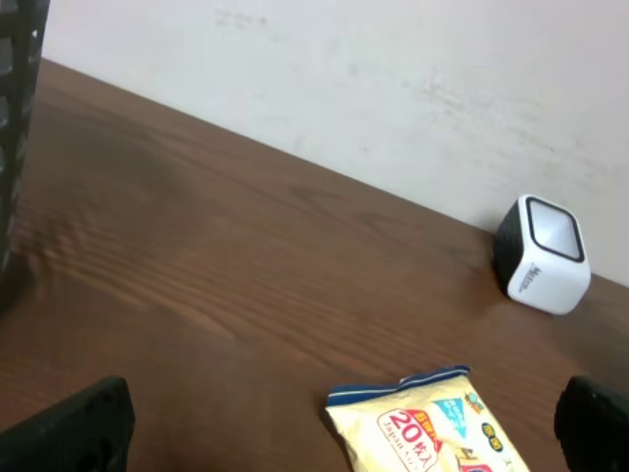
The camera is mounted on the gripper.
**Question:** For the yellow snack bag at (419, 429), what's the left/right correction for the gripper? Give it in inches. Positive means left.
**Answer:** -2

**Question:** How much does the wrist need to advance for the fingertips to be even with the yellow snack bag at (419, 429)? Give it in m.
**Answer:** 0.12

